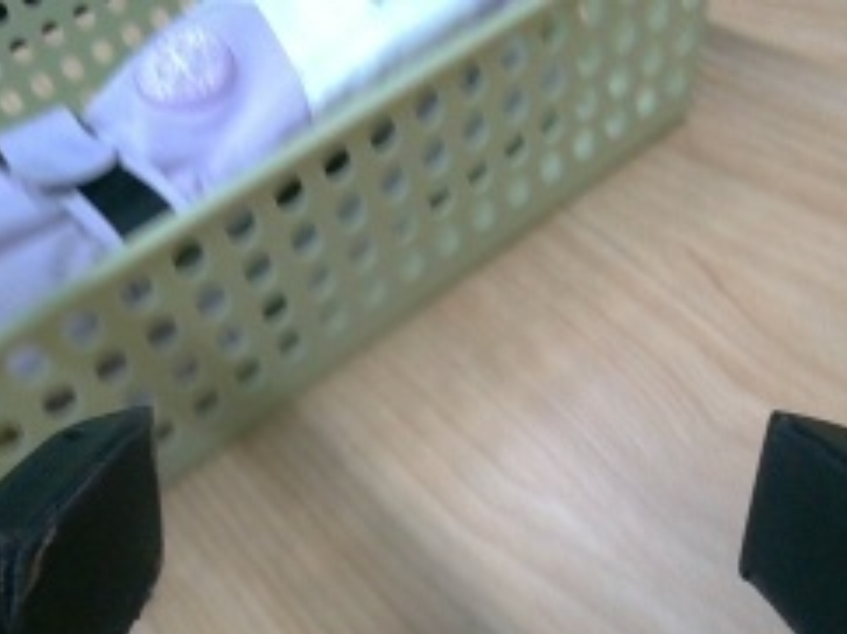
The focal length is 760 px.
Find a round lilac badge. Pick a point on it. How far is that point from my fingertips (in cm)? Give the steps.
Where the fingertips would meet: pixel (436, 478), depth ≈ 11.2 cm
Round lilac badge: pixel (183, 75), depth ≈ 22.1 cm
Ahead = object depth - fingertip depth = 22.1 - 11.2 = 10.9 cm
Right of the fingertips ≈ -6.5 cm
Down from the fingertips ≈ -10.9 cm
Total distance = √(ahead² + right² + down²) = √(10.9² + (-6.5)² + (-10.9)²) = 16.7 cm
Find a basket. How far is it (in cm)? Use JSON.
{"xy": [260, 281], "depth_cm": 19.6}
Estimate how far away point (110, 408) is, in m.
0.190
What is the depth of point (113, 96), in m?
0.225
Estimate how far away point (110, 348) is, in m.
0.178
